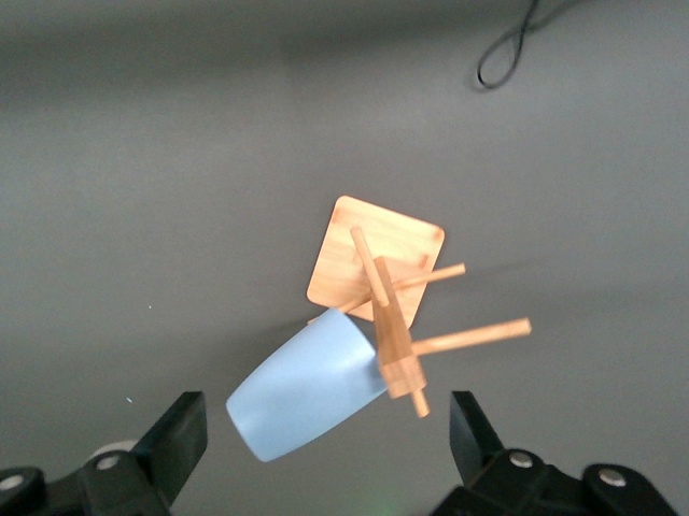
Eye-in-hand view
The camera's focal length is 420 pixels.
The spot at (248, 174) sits 23 in from the camera.
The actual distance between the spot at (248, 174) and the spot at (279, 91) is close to 5 in.
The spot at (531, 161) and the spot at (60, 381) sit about 31 in from each other.
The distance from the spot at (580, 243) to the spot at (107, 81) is 28 in.
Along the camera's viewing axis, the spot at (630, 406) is 26 in out.
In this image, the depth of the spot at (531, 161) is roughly 23 in.
